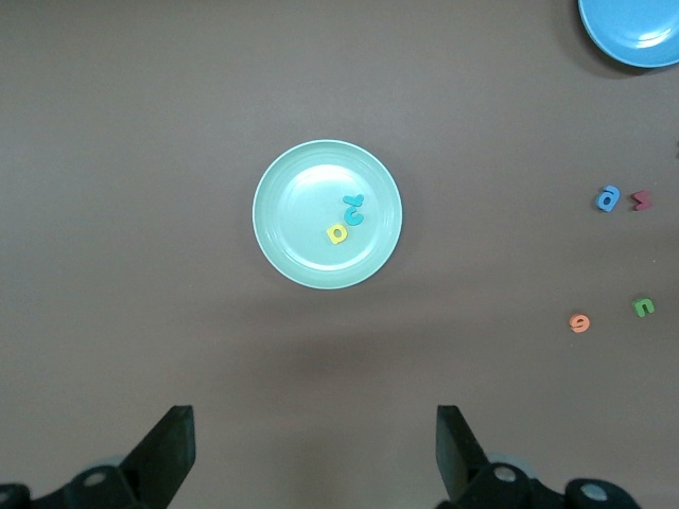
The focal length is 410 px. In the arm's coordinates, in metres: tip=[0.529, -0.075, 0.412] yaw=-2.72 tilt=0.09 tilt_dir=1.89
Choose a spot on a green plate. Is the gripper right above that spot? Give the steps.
Green plate: at (292, 223)
Spot straight below the gripper: (338, 251)
Error right in the image ≈ -0.061 m
Error up in the image ≈ 0.040 m
Image right, in the arm's axes = (cos(yaw), sin(yaw)) = (cos(-2.72), sin(-2.72)) = (-0.912, -0.409)
Image up, in the arm's axes = (-sin(yaw), cos(yaw)) = (0.409, -0.912)
Move = error right × image right + error up × image up = -0.061 × (-0.912, -0.409) + 0.040 × (0.409, -0.912) = (0.072, -0.012) m
New position = tip + move = (0.529, -0.075) + (0.072, -0.012) = (0.601, -0.087) m
Length of the move = √(0.072² + (-0.012)²) = 0.073 m
Lined up (within 0.02 m)? 0.073 ≥ 0.02, so no
